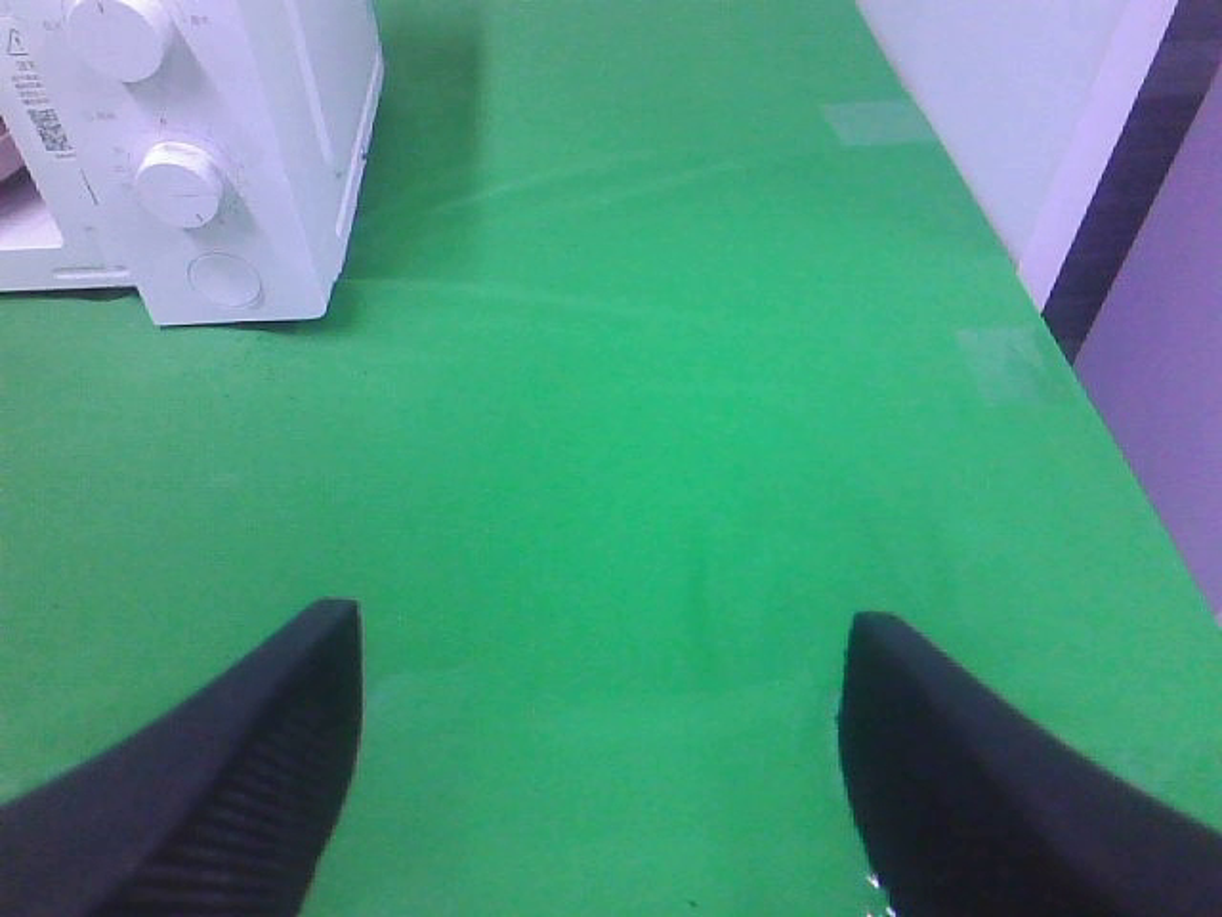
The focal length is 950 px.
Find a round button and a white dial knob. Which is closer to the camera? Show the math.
Round button: at (226, 281), depth ~ 49.5 cm
White dial knob: at (121, 37), depth ~ 38.5 cm
Depths: 38.5 < 49.5
Answer: white dial knob
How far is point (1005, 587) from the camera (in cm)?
42.9
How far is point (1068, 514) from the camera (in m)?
0.454
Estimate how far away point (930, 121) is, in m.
0.681
